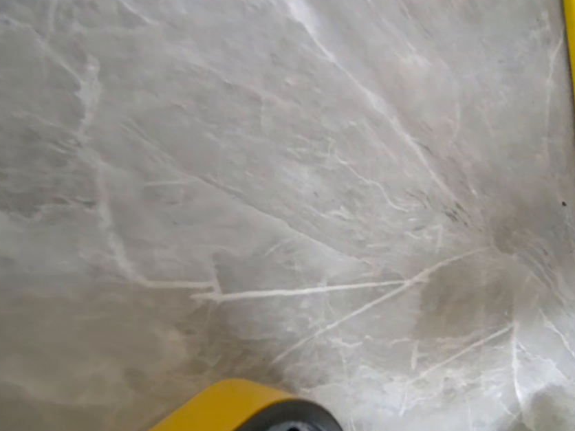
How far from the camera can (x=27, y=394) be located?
0.123 metres

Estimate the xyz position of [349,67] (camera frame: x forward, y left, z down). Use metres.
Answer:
(0.183, -0.025, -0.052)

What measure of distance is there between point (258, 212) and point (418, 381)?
0.093m

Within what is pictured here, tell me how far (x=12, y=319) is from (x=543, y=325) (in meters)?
0.224

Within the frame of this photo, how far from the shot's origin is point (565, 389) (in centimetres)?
22.4

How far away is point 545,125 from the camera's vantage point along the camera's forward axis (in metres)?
0.239

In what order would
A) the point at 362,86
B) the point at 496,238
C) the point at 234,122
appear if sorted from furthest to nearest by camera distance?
1. the point at 496,238
2. the point at 362,86
3. the point at 234,122

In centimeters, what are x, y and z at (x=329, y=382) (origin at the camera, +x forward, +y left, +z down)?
(16.2, -1.6, 5.7)

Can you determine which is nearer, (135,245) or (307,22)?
(135,245)

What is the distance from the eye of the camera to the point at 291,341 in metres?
0.157

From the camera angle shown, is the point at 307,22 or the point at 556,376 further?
the point at 556,376

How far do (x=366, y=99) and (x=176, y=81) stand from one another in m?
0.072

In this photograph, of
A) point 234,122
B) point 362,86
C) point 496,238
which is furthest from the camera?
point 496,238

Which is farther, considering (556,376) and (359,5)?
(556,376)

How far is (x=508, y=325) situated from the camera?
0.209m

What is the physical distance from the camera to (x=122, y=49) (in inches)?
5.77

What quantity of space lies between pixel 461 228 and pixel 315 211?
76mm

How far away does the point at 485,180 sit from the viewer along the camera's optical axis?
21.2 centimetres

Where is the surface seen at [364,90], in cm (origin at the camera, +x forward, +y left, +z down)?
(18.5, -3.1, -4.5)

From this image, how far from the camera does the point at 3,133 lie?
0.428ft

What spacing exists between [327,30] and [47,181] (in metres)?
0.107

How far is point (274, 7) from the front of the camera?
0.171 m

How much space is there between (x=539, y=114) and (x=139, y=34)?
0.644 feet
